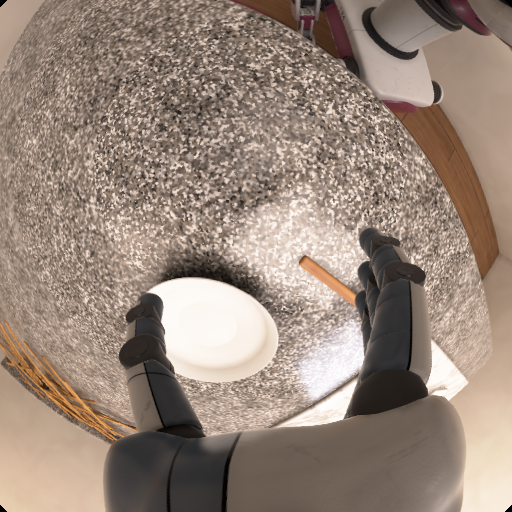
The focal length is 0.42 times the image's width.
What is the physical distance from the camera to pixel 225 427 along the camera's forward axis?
0.608 meters

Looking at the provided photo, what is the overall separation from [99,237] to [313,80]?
0.436 meters

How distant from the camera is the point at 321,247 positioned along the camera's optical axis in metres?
0.336

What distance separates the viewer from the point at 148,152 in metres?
0.267

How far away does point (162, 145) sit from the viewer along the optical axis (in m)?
0.265

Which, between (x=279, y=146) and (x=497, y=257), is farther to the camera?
(x=497, y=257)

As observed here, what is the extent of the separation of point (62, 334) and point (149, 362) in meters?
0.662

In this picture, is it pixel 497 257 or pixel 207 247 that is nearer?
pixel 207 247

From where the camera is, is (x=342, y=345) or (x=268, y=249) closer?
(x=268, y=249)

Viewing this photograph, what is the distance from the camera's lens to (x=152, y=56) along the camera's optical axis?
20.1cm

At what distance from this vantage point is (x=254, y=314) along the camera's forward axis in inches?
14.36

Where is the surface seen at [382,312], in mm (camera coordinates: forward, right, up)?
(56, 38, -17)

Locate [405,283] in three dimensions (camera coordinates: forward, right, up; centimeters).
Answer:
(6.1, 5.1, -0.9)

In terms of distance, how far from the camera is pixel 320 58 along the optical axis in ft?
0.702

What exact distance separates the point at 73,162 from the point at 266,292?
42.5cm

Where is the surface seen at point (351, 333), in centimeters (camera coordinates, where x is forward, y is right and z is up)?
(41.8, 20.9, -17.0)

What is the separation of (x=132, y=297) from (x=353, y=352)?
50.6 cm

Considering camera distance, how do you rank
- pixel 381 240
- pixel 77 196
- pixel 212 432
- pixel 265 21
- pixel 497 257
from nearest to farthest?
pixel 381 240
pixel 265 21
pixel 77 196
pixel 212 432
pixel 497 257

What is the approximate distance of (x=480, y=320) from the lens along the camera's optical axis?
0.470 m

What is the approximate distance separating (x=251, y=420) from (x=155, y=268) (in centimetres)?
60.5

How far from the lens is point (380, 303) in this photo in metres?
0.063

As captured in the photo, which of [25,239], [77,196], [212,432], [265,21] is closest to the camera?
[265,21]

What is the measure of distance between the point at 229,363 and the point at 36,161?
602mm
